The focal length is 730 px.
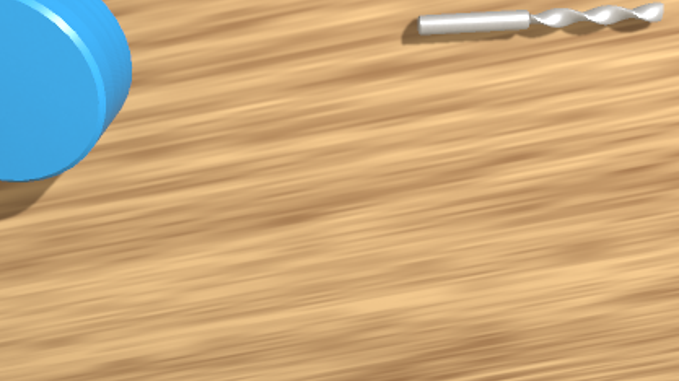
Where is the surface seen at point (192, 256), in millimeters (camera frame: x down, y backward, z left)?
(18, -204, 39)

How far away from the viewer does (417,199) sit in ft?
0.632

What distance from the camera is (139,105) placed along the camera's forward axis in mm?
182

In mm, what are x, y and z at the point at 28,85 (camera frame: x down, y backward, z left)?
(-22, -156, 64)

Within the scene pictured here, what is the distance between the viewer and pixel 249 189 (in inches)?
7.58

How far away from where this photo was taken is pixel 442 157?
0.611ft

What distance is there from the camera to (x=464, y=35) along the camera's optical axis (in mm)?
170

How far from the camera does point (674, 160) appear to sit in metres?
0.185

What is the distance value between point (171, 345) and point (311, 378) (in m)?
0.042

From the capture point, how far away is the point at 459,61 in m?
0.173

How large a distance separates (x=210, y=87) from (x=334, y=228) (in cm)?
5.0

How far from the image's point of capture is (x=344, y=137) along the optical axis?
184 mm
